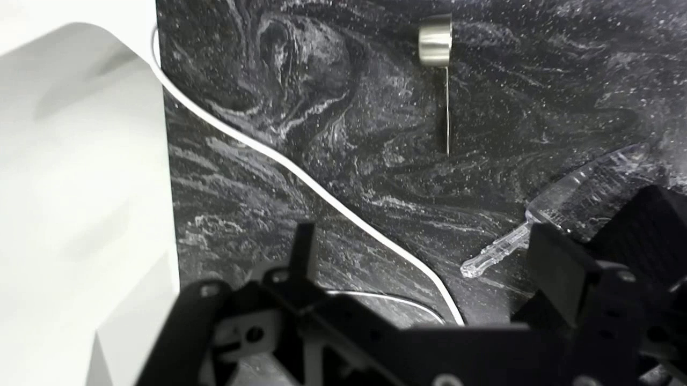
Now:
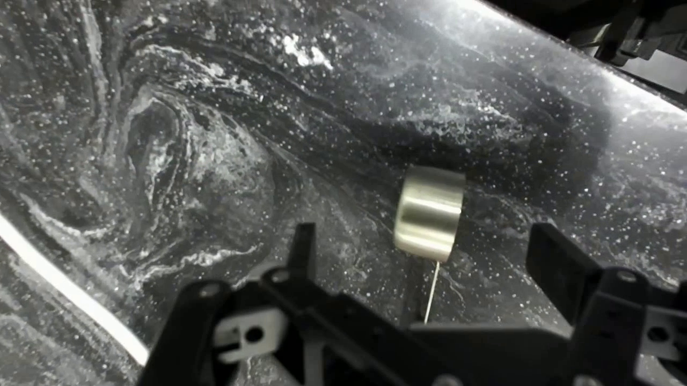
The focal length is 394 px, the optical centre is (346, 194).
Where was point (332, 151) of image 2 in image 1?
[377, 24]
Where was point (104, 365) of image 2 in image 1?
[273, 190]
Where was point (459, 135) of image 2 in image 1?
out of view
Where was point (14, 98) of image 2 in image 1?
[190, 43]
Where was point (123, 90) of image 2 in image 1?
[252, 21]
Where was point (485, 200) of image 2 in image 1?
[468, 28]
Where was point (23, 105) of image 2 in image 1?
[196, 45]
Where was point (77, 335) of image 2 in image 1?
[254, 176]
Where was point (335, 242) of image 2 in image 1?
[389, 77]
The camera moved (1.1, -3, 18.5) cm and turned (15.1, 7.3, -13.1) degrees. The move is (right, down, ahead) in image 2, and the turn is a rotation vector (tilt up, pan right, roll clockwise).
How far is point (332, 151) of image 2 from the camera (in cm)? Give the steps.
Match in image 1: (377, 24)
Lens distortion: small
With the camera's turn undone = (377, 24) rotated by (-15.1, -7.3, 13.1) degrees = (350, 142)
Disparity in x = 350 - 332 = 18 px
Pixels from centre = 350 - 346 = 4 px
Depth = (focal length * move right - pixels from centre * move ahead) / disparity = (394 * 1.1 - 4 * 18.5) / 18 = (433.4 - 74) / 18 = 359.4 / 18 = 20.0 cm
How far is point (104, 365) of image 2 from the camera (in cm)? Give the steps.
Match in image 1: (273, 190)
Lens distortion: small
With the camera's turn undone = (273, 190) rotated by (-15.1, -7.3, 13.1) degrees = (208, 273)
Disparity in x = 208 - 104 = 104 px
Pixels from centre = 208 - 346 = -138 px
Depth = (focal length * move right - pixels from centre * move ahead) / disparity = (394 * 1.1 - (-138) * 18.5) / 104 = (433.4 - (-2553)) / 104 = 2986.4 / 104 = 28.7 cm
